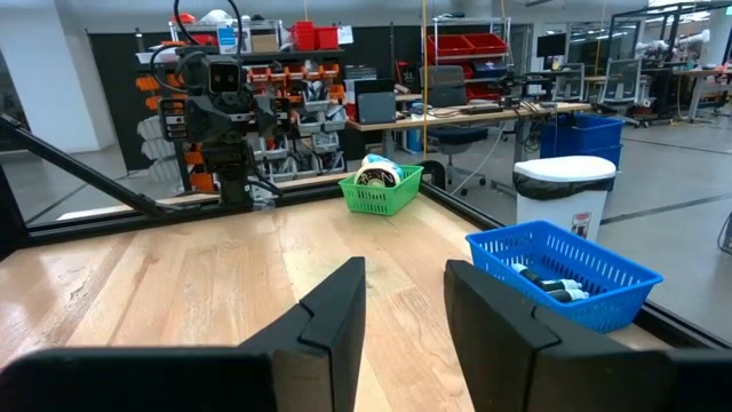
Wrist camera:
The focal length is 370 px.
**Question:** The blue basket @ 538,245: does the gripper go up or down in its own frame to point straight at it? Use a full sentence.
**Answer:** In the gripper frame, the vertical direction toward the blue basket @ 538,245 is down.

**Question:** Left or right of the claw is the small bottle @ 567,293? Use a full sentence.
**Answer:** The side of the gripper that the small bottle @ 567,293 is on is the right.

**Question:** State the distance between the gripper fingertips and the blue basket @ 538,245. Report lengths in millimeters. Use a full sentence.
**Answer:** From the end effector fingertips to the blue basket @ 538,245 it is 395 mm.

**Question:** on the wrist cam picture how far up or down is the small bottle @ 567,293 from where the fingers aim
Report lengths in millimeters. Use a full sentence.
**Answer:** In the wrist view, the vertical jog that puts the tool tip in line with the small bottle @ 567,293 is 154 mm down.

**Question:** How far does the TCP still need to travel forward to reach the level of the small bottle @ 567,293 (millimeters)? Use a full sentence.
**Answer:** For the fingertips to be even with the small bottle @ 567,293, the arm must advance 219 mm.

